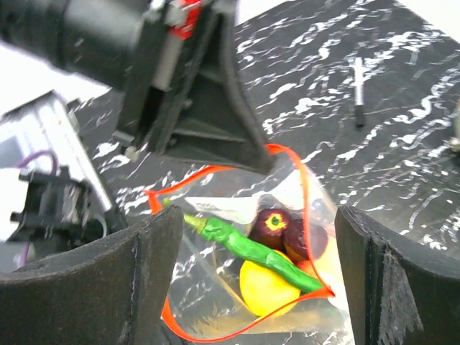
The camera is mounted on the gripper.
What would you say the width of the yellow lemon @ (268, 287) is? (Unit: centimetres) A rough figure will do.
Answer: About 6 centimetres, judging by the image.
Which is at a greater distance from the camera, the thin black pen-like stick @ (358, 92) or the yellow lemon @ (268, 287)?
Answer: It's the thin black pen-like stick.
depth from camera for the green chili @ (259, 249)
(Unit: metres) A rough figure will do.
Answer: It's about 0.33 metres away.
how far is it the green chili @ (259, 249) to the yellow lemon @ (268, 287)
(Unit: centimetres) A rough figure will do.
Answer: Straight line: 5 centimetres.
